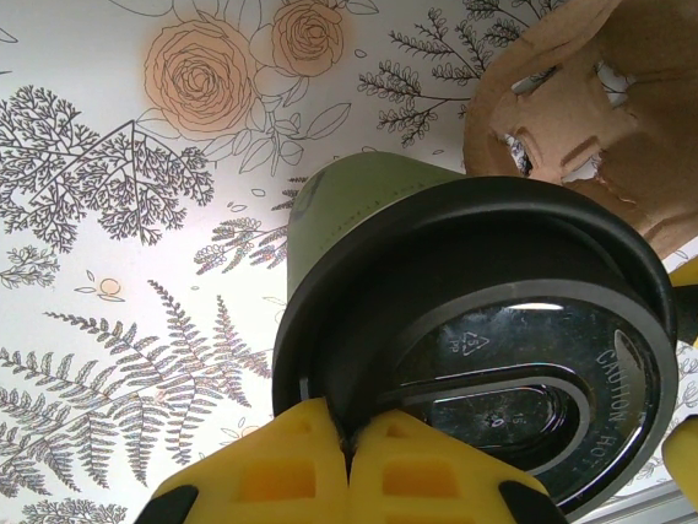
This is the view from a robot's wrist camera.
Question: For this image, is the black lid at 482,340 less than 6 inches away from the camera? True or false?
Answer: True

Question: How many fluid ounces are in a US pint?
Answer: There are 16 US fluid ounces in a US pint.

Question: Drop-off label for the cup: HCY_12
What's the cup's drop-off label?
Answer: The cup's drop-off label is HCY_12.

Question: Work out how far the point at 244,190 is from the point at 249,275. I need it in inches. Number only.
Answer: 1.5

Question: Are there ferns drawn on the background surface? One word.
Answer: Yes

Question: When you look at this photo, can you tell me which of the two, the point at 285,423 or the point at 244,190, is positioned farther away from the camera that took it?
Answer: point at 244,190

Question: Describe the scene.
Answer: A green cup with a black plastic lid lies on its side, with yellow gripper fingers in front of it. A brown cardboard carrier sits at the upper right. The white surface behind them is printed with ferns, leafy sprigs and orange roses.

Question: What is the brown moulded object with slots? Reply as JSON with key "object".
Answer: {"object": "cardboard cup carrier"}

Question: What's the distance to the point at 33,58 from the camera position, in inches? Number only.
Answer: 6.2

